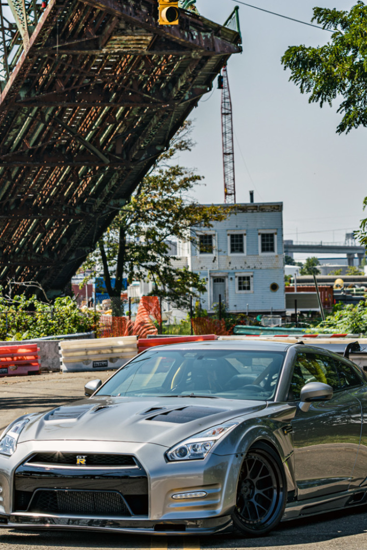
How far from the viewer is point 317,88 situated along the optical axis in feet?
85.3

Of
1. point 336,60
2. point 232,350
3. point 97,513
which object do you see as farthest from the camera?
point 336,60

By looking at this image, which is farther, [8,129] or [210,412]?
[8,129]

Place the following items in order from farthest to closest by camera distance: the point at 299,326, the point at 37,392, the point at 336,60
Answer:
the point at 299,326
the point at 336,60
the point at 37,392

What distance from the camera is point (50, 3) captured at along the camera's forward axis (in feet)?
88.9

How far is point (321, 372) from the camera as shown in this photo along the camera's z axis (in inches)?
316

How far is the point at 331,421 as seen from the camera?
7.50m

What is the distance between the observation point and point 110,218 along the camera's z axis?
136 feet

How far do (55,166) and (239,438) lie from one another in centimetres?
3031

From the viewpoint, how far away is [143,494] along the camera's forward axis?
6.19m

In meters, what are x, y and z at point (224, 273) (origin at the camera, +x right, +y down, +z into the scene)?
(2.85, -0.07, 69.79)

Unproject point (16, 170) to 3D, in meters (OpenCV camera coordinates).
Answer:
(-5.98, -3.74, 35.49)

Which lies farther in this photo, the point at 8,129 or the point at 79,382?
the point at 8,129

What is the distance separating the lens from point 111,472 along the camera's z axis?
625 centimetres

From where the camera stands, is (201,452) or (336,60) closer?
(201,452)

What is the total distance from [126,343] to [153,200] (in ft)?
64.2

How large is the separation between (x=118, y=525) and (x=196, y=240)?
57122 millimetres

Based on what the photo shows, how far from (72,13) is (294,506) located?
2351 centimetres

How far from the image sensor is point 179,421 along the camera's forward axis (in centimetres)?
659

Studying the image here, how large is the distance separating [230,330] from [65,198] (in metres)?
9.18

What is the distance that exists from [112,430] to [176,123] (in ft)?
98.1

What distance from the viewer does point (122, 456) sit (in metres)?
6.27

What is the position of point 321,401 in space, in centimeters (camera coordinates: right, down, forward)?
(105, 96, 752)
